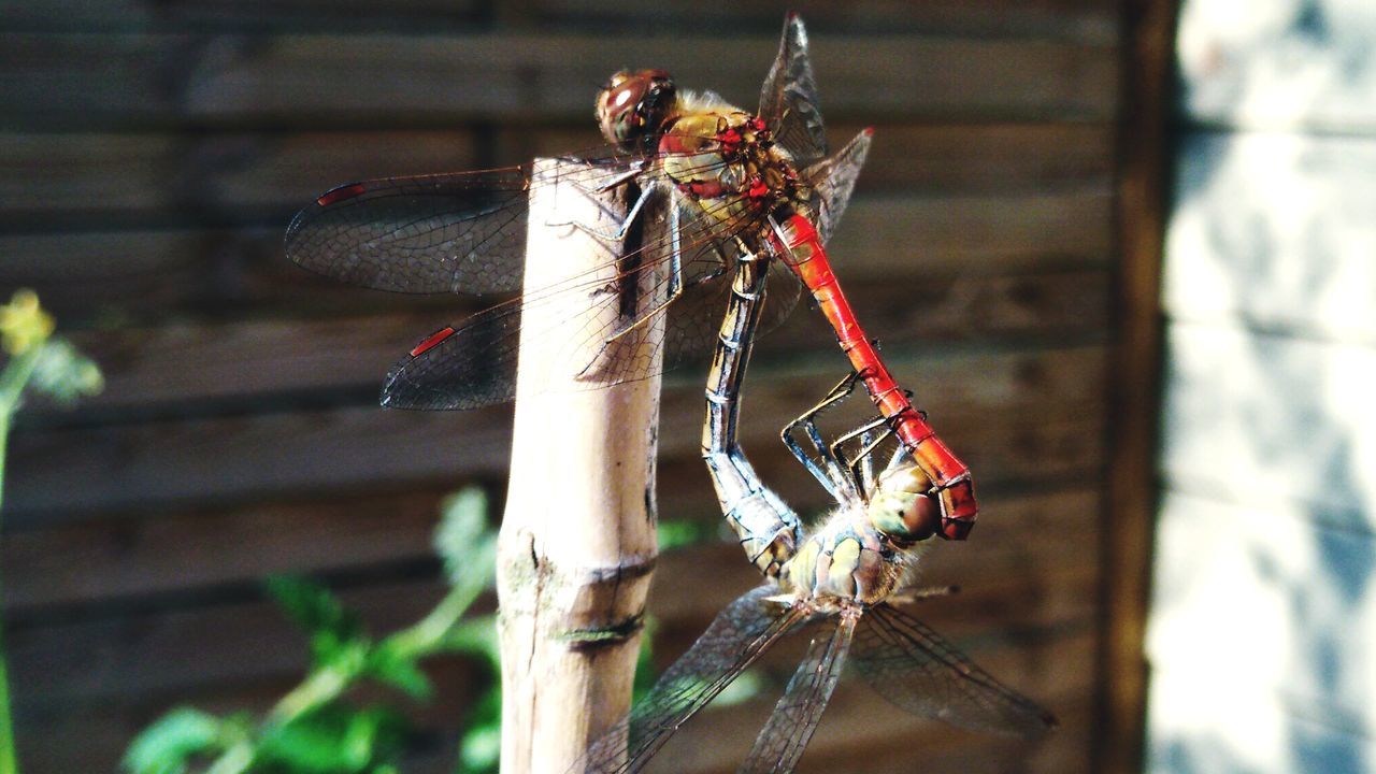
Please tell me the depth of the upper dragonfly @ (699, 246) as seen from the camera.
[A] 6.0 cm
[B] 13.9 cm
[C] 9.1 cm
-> B
